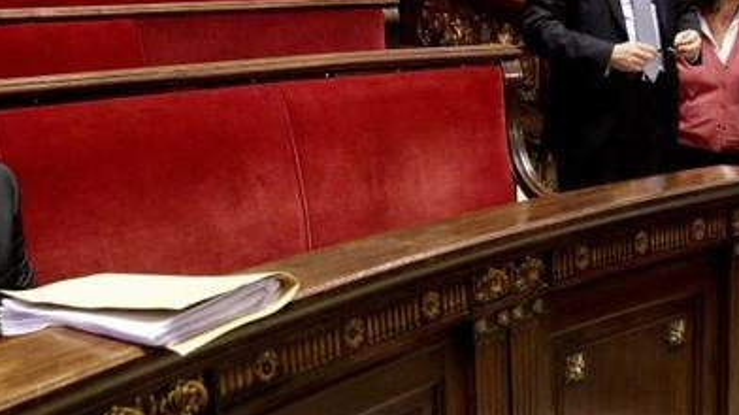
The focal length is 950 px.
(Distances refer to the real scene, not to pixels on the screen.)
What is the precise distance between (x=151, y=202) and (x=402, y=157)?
1.90ft

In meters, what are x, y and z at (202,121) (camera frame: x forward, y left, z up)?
(1.75, 0.31, 0.16)

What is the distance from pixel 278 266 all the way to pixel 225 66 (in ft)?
2.38

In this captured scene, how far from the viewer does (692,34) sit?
235cm

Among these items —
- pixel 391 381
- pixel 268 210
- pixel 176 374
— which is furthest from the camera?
pixel 268 210

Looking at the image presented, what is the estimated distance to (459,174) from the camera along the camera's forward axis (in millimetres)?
2104

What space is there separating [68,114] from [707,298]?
1.18 meters

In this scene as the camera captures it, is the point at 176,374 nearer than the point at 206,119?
Yes

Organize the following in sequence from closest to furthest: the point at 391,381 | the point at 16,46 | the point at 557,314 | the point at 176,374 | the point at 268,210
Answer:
the point at 176,374 < the point at 391,381 < the point at 557,314 < the point at 268,210 < the point at 16,46

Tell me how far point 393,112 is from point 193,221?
0.52 metres

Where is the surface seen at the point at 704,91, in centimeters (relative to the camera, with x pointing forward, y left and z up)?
(330, -113, 40)

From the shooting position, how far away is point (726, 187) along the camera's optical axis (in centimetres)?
170

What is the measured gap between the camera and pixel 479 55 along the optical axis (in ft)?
6.97

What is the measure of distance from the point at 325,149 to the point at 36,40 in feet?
3.33

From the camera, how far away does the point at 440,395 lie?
4.43 ft

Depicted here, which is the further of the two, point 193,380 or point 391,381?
point 391,381

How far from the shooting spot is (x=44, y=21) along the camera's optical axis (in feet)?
8.11

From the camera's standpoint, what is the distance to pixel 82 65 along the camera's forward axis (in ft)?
8.29

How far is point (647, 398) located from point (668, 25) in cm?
124

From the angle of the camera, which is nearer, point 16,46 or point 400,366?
point 400,366

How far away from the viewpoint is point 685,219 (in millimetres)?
1662

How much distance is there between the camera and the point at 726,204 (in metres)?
1.73

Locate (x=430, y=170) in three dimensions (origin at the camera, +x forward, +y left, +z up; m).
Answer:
(2.06, -0.13, 0.08)
